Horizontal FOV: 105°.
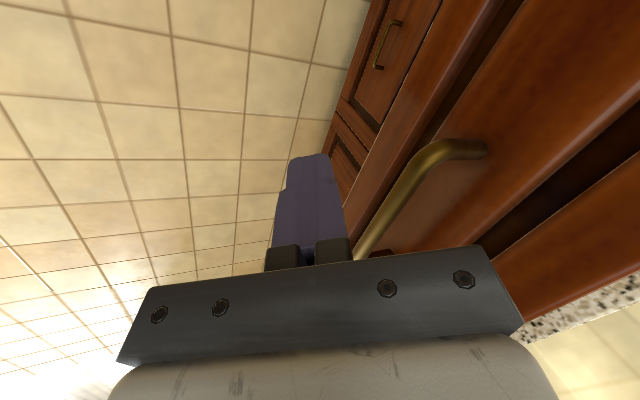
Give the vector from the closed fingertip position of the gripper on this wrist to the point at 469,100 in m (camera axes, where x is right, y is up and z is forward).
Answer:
(0.081, 0.044, 0.001)

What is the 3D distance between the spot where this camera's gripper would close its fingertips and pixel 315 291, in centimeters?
7.5

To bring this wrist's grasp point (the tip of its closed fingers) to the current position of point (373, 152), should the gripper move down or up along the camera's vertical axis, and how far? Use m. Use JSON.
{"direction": "up", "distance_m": 0.030}

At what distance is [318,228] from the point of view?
85 mm

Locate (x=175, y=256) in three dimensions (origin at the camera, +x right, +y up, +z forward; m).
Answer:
(-0.749, -0.293, 1.287)

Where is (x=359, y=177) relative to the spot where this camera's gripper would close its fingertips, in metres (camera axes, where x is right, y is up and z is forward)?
(0.037, 0.011, 0.090)

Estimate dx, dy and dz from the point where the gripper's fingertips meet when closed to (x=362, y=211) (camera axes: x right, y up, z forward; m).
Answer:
(0.040, -0.019, 0.091)

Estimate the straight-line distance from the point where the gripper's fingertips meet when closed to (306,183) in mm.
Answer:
28

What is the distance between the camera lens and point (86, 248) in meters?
1.045

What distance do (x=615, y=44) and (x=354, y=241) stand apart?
0.207 m

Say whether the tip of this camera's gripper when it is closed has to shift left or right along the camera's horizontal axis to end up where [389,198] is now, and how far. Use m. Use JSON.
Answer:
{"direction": "right", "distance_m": 0.040}

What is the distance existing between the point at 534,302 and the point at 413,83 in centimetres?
13.6

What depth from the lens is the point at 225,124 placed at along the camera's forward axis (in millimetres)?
875

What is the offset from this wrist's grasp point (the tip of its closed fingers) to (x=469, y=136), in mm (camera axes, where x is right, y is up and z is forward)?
(82, 25, 2)

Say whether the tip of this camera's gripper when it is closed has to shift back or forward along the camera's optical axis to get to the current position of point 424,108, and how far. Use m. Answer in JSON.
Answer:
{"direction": "forward", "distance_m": 0.026}

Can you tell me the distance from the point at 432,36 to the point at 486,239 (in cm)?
12.2

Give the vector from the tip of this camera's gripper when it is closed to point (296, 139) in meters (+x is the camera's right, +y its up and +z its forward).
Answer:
(-0.095, 0.242, 0.899)

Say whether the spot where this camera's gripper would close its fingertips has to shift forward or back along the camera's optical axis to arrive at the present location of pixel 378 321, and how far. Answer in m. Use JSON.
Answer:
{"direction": "back", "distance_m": 0.076}

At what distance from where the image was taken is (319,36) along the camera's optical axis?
77.9cm

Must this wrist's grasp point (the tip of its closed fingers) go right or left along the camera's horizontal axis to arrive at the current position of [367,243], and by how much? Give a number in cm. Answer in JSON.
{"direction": "right", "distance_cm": 3.2}
